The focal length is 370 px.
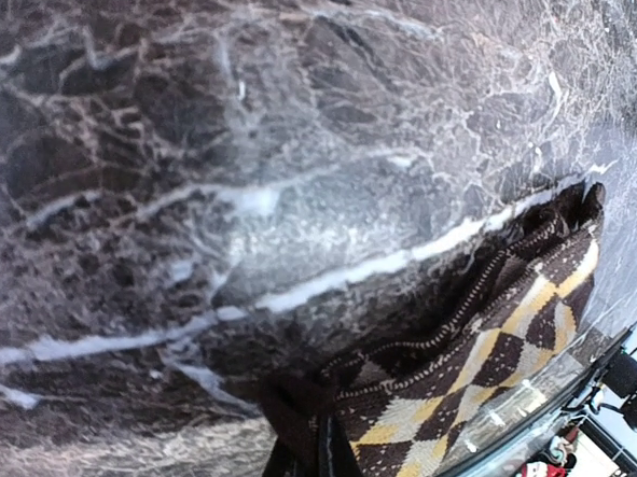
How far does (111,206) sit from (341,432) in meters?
0.071

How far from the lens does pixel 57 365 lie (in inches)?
2.41

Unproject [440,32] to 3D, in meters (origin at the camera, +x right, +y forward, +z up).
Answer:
(0.026, 0.066, 0.042)

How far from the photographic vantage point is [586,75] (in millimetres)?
97

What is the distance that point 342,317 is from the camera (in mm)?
92

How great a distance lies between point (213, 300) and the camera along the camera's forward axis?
0.236 feet

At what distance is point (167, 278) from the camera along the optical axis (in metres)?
0.065

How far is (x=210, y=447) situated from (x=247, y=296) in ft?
0.187

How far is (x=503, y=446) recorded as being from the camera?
31.4 cm

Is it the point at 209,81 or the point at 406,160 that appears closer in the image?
the point at 209,81

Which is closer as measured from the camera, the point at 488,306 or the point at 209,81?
the point at 209,81

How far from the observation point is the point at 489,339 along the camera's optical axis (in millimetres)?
106

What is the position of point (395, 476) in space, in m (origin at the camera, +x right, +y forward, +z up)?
(0.028, 0.113, -0.085)

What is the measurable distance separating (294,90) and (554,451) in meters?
0.900

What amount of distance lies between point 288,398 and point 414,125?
0.240ft

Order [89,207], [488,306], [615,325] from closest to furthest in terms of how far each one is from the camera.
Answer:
[89,207] → [488,306] → [615,325]

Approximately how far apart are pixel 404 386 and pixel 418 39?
0.082 m

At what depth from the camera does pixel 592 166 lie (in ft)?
0.408

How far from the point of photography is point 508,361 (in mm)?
117

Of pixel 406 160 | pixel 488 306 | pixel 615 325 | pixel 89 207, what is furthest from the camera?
pixel 615 325

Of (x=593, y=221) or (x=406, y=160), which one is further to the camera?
(x=593, y=221)

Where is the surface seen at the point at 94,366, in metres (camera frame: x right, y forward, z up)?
(-0.047, 0.066, -0.027)

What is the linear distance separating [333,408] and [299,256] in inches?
1.63
